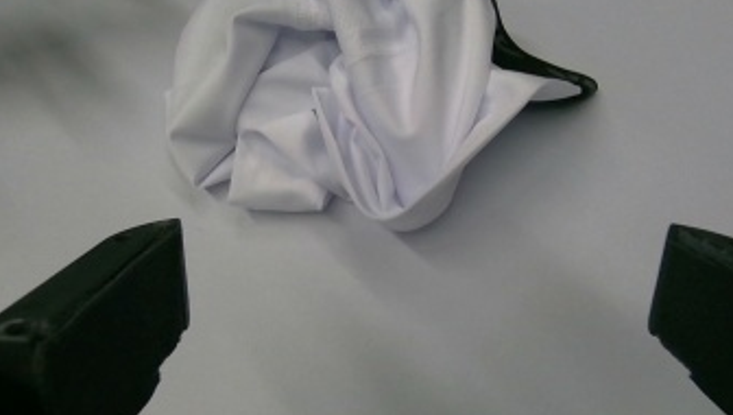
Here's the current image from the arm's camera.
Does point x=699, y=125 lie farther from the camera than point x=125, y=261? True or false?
true
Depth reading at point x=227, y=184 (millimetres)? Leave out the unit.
253
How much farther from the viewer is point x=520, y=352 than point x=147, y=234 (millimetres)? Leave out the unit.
96
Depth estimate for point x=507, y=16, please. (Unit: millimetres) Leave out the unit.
305
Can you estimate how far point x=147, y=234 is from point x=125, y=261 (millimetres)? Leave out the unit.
10
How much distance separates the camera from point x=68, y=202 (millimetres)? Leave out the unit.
260
